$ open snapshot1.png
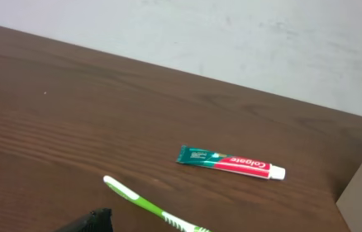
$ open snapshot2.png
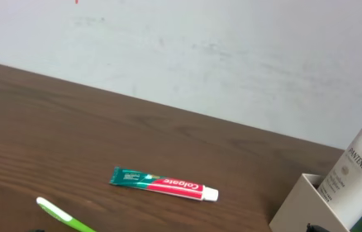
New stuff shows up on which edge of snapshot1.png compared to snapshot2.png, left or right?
Left.
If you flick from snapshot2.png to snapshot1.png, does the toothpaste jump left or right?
Right.
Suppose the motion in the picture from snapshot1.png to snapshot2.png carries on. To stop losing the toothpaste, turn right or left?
Left.
